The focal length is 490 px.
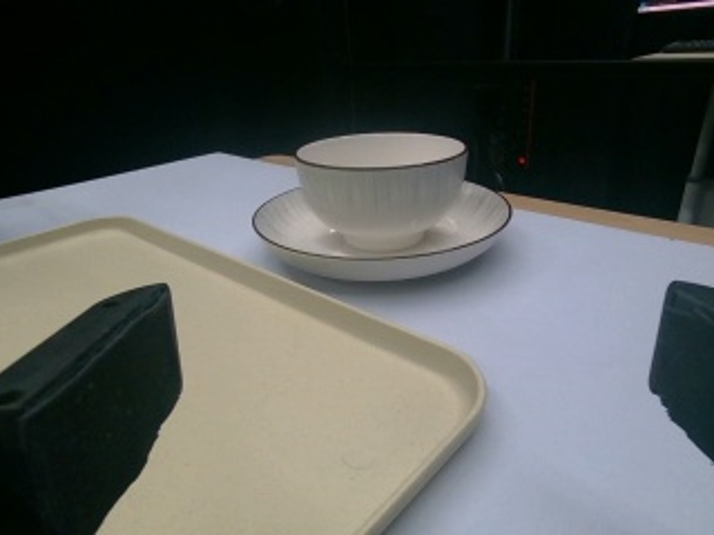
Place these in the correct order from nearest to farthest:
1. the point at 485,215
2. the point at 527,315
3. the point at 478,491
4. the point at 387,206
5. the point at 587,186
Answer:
the point at 478,491
the point at 527,315
the point at 387,206
the point at 485,215
the point at 587,186

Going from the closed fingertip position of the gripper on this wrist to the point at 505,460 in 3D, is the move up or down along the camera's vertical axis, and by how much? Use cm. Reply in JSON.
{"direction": "down", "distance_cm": 6.4}

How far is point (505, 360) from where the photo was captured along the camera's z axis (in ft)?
0.753

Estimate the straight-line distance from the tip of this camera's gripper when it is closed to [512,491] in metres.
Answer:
0.095

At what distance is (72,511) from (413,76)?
1.356m

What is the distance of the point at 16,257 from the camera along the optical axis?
36.8 cm

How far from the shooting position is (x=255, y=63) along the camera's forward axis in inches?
42.29

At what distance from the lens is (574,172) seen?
1.565 metres

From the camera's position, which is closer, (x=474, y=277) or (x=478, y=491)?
(x=478, y=491)

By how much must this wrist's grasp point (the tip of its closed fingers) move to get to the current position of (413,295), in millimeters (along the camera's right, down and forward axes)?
(23, 10, 179)

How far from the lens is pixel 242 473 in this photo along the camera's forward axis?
173 mm

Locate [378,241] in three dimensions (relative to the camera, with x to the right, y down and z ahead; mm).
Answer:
(15, -18, 336)

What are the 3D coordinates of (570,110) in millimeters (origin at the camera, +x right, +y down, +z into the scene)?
(670, -495, 1499)

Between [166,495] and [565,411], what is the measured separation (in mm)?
155

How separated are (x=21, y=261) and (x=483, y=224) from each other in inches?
13.32

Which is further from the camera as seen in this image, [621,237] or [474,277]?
[621,237]

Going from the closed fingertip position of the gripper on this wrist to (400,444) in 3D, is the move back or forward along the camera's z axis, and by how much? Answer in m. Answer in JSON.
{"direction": "forward", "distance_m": 0.069}

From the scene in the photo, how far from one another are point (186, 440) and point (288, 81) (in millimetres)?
1094

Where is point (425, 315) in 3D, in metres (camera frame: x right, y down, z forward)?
(0.038, 0.027, 0.269)

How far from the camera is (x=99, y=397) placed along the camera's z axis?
0.067m

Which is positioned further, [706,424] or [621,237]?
[621,237]

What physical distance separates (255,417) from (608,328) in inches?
7.14

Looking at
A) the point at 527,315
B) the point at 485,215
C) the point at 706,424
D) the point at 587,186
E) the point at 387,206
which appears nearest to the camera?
the point at 706,424

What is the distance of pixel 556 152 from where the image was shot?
1.566 metres

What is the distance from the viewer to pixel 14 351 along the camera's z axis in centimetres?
25.3

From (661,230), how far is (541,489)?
1.085 ft

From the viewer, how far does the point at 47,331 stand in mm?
269
